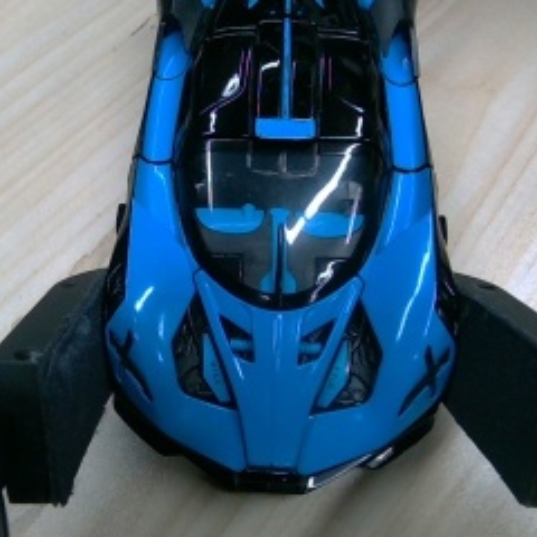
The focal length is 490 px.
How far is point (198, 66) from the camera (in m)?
0.095
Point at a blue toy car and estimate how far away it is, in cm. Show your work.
Location: (278, 312)
Opposite edges: (117, 246), (444, 246)
Apparent size = 444 - 117 = 327 px
Physical size ~ 5.8 cm
Depth = focal length * physical size / apparent size = 490 * 5.8 / 327 = 8.7 cm
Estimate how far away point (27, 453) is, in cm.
6.5
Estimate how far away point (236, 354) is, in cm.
7.9
